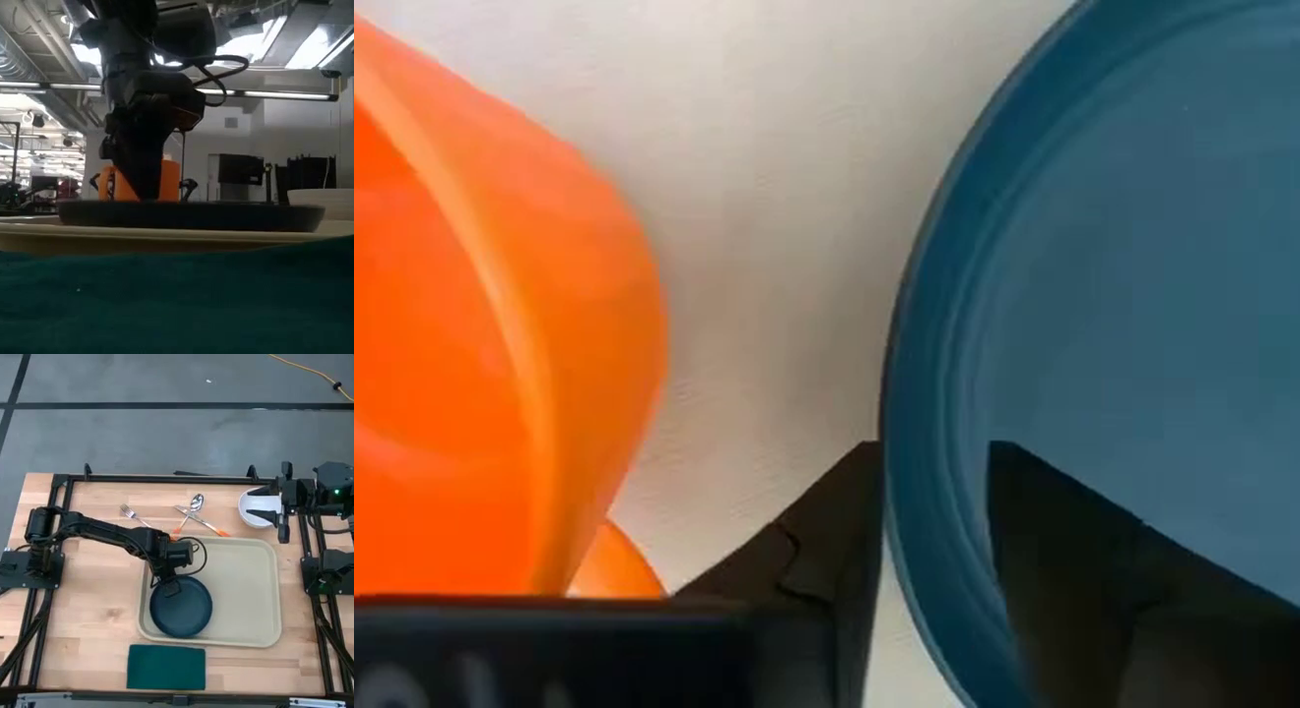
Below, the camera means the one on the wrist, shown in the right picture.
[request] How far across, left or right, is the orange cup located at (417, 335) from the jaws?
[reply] left 0.097 m
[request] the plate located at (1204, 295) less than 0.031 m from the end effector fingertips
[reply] no
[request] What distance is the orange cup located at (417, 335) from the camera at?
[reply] 0.126 m
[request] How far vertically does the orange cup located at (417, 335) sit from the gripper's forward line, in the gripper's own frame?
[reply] up 0.017 m
